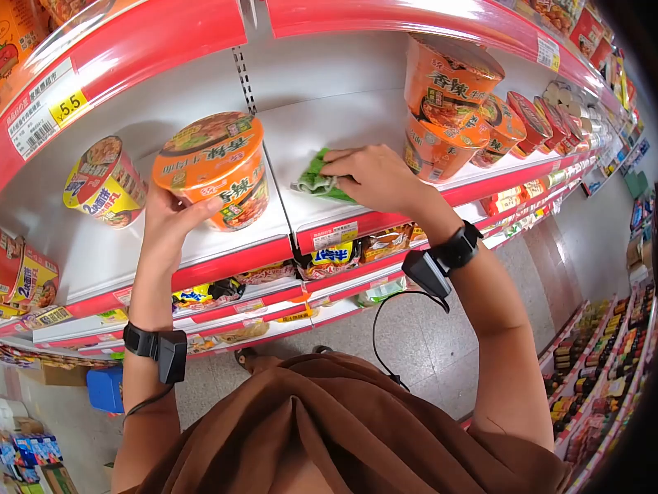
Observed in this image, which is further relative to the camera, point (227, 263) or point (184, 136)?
point (227, 263)

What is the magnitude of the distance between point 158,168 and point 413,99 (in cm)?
33.2

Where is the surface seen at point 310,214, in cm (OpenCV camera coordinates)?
(-2.6, -4.4, 34.4)

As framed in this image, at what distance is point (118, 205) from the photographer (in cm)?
28.0

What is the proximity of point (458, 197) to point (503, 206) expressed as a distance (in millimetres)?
458

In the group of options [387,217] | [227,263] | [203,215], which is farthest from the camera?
[387,217]

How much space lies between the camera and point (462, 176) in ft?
1.287

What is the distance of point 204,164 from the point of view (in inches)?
8.64

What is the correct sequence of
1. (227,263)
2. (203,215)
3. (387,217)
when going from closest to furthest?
(203,215), (227,263), (387,217)

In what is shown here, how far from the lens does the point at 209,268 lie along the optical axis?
1.051 ft

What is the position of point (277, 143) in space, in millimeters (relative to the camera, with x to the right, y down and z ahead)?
(-83, -175, 394)

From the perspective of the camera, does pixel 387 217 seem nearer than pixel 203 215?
No

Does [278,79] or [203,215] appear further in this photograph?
[278,79]

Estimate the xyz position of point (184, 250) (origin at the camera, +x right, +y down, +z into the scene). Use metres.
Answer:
(-0.205, 0.006, 0.320)

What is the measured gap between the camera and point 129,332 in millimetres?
214

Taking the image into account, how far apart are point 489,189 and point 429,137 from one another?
0.671ft

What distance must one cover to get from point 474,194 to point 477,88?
0.764 ft

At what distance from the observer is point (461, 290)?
28.6 centimetres

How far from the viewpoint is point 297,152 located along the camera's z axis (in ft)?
1.271

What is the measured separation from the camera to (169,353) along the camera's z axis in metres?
0.214

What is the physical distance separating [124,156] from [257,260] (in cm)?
28.5

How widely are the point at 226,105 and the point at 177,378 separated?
455 mm

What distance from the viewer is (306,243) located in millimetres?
349
